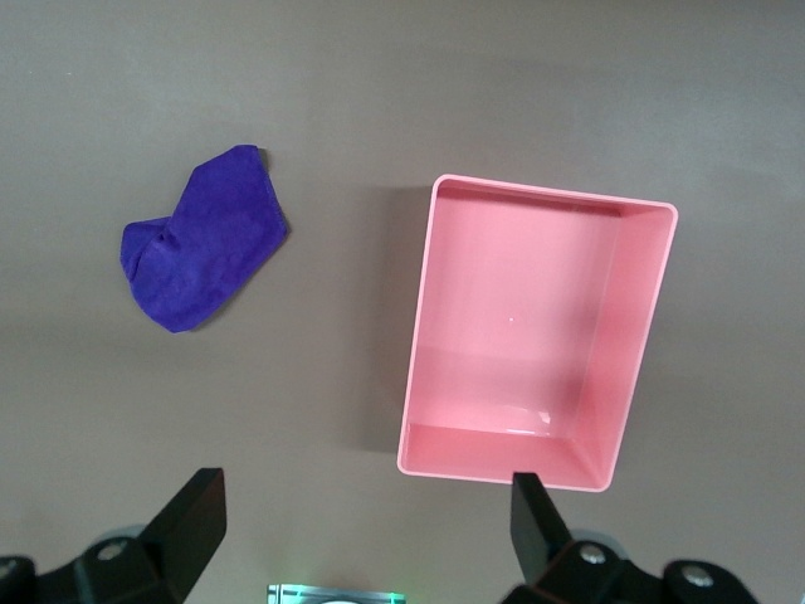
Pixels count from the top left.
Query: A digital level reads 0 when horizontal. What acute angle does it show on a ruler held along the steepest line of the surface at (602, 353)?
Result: 87°
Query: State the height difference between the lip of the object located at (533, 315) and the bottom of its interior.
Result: 94 mm
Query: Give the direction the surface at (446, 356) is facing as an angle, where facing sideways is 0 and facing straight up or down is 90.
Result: 89°
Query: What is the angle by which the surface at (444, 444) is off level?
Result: 86°
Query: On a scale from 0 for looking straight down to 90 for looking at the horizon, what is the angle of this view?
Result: 14°
